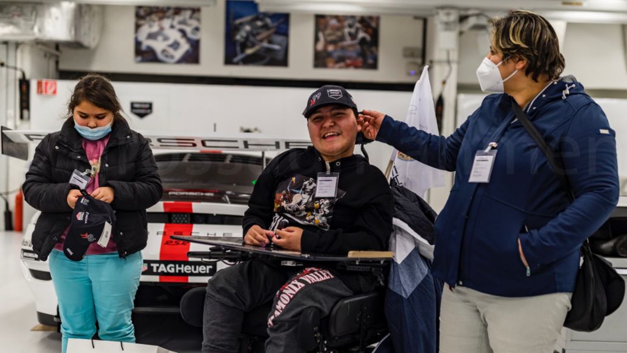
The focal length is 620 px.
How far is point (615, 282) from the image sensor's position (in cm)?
183

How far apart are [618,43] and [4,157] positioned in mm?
9393

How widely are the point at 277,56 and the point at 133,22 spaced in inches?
95.1

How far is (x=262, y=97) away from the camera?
8773 millimetres

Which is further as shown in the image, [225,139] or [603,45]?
[603,45]

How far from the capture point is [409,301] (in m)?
2.33

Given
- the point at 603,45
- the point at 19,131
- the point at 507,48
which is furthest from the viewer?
the point at 603,45

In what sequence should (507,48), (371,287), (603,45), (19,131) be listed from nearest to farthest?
(507,48)
(371,287)
(19,131)
(603,45)

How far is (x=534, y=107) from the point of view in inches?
71.2

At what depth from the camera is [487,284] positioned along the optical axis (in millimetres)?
1792

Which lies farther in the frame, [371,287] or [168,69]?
[168,69]

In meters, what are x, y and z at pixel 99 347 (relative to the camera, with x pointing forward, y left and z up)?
(2.34, 0.81, -0.64)

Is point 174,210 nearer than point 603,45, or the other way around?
point 174,210

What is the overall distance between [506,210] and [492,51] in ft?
1.62

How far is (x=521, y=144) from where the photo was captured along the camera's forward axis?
1.77 metres

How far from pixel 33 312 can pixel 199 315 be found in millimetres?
2368

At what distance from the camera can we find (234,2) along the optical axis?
10.0 metres

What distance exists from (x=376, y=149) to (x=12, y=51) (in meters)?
7.73

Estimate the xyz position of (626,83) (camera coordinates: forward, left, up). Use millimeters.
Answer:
(9289, -4692, 1396)

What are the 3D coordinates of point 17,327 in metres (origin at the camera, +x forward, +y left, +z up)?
(3.81, 1.82, -0.93)

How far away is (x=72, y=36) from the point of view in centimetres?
880

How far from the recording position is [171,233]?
3316 millimetres

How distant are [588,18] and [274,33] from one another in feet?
15.5
